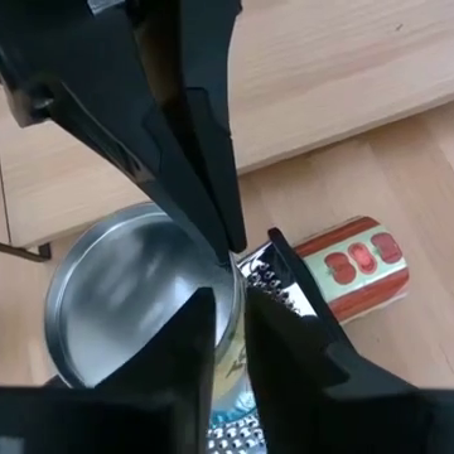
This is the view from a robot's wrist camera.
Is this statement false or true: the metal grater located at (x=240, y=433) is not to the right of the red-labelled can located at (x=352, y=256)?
true

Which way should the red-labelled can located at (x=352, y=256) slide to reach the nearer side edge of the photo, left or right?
right

